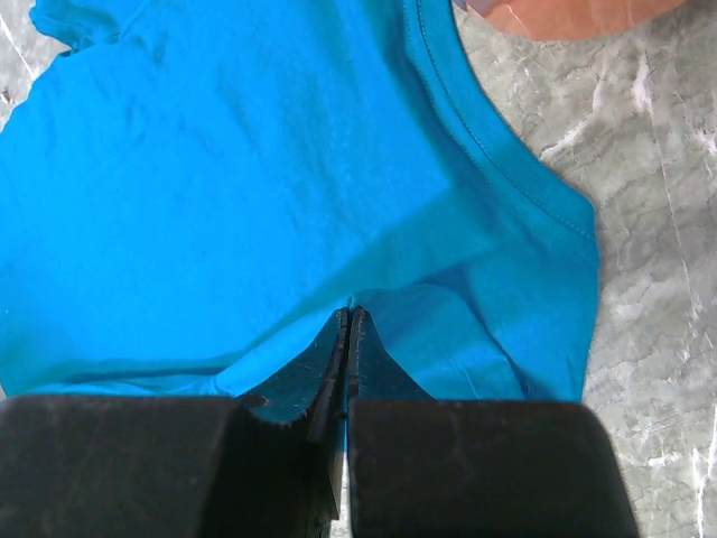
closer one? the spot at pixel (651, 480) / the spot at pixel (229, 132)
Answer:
The spot at pixel (651, 480).
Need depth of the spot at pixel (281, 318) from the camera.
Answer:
11.2 in.
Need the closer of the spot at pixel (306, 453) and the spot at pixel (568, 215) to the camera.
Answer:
The spot at pixel (306, 453).
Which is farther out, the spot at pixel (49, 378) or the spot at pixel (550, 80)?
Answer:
The spot at pixel (49, 378).
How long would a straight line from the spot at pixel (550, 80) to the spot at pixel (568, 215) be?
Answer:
2.3 in.
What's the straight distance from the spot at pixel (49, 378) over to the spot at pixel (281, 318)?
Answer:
13.0 in.
